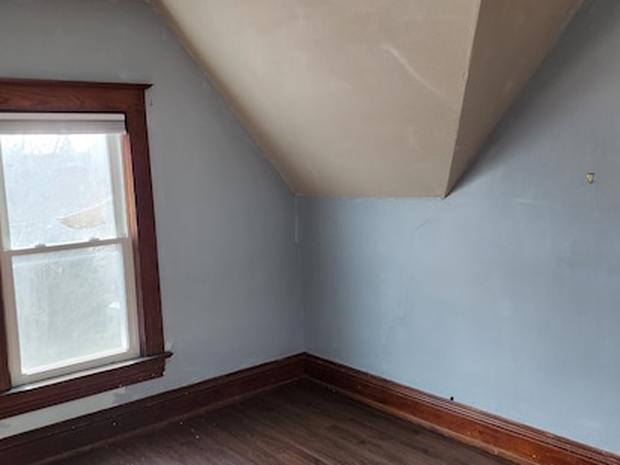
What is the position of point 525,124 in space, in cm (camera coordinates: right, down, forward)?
(91, -46, 274)

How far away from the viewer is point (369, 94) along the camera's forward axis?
9.16ft

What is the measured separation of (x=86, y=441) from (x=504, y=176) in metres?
2.40

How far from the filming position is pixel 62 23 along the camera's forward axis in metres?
2.88

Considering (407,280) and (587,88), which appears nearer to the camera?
(587,88)

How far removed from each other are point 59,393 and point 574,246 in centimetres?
244

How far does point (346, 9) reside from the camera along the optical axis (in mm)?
2463

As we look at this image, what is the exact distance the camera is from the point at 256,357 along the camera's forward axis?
3.80m

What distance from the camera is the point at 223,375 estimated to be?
11.9ft

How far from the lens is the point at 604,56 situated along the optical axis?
2.47 metres

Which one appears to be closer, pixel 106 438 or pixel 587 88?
pixel 587 88

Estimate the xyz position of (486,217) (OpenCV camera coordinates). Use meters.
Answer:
(0.81, -0.07, 2.97)

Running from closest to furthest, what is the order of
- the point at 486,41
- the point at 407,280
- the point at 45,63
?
the point at 486,41, the point at 45,63, the point at 407,280

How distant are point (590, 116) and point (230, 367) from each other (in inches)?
90.8

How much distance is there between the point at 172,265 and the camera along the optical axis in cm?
336

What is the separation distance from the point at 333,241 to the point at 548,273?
4.39 ft

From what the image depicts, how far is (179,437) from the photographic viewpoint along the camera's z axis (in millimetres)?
3210

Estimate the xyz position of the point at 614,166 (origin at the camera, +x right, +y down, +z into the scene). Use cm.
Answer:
(116, -25, 250)

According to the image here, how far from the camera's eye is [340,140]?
10.4ft

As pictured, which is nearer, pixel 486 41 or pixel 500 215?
pixel 486 41

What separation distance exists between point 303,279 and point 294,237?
28cm

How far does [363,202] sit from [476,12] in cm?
149

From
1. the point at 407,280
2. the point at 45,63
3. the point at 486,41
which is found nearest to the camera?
the point at 486,41
